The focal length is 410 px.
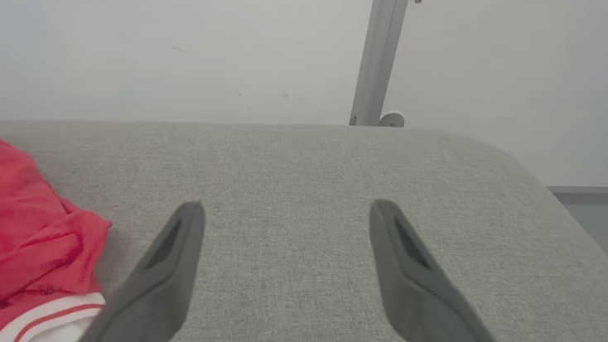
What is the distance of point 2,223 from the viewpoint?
21.3 cm

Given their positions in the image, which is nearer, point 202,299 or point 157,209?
point 202,299

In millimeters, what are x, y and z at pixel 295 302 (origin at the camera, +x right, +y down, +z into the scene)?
(-5, 78, 249)

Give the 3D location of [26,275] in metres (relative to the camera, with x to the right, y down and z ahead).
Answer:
(-0.139, 0.053, 0.199)

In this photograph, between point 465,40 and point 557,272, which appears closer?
point 557,272

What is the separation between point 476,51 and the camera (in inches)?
25.33

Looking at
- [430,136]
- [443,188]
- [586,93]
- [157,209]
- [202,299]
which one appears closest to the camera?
[202,299]

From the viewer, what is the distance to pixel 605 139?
79.6 centimetres

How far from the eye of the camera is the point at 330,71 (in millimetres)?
569

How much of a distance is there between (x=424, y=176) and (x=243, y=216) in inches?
6.80

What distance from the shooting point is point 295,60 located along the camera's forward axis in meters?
0.550

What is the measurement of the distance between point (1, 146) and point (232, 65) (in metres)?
0.332

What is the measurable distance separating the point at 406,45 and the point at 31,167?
0.528m

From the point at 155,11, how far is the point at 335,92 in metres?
0.266

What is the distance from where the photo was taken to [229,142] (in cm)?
37.5

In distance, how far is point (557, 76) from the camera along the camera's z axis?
696 millimetres

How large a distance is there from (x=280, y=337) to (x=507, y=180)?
278 mm

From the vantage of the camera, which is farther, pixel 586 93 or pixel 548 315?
pixel 586 93

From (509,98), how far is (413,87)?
0.583 feet

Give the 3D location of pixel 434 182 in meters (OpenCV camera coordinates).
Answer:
(0.115, 0.010, 0.371)

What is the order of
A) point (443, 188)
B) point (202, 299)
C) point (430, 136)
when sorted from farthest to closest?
point (430, 136) → point (443, 188) → point (202, 299)

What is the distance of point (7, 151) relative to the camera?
0.801ft

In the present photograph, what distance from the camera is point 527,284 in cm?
28.9
